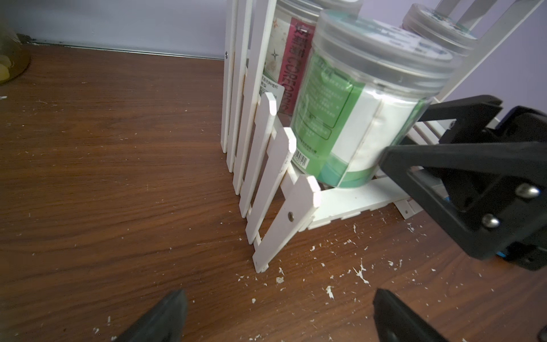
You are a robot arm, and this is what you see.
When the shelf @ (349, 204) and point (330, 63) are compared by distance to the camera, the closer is point (330, 63).
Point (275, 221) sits 0.162 metres from the camera.
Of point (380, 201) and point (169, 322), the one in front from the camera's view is point (169, 322).
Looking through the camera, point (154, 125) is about 0.313 metres away.
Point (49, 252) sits 0.197 metres from the camera.
